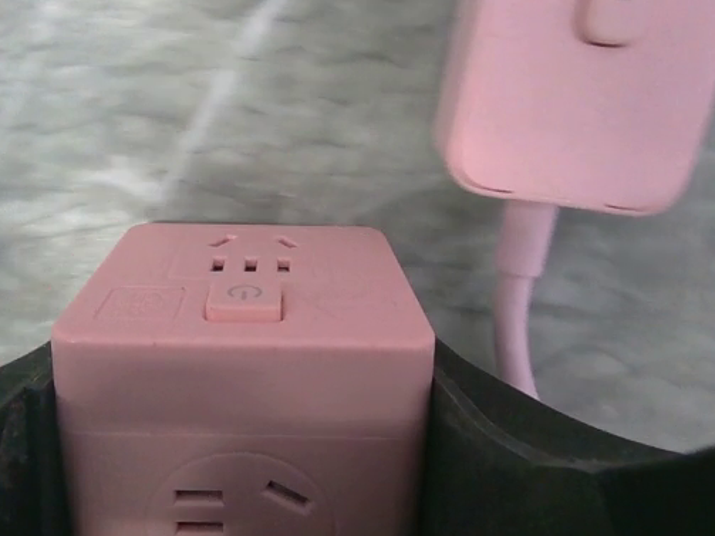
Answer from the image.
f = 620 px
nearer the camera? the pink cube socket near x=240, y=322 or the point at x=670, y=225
pink cube socket near x=240, y=322
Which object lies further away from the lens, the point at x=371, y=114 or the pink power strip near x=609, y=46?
point at x=371, y=114
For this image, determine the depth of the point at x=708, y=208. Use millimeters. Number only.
152
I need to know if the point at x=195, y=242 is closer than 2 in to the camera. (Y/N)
N.
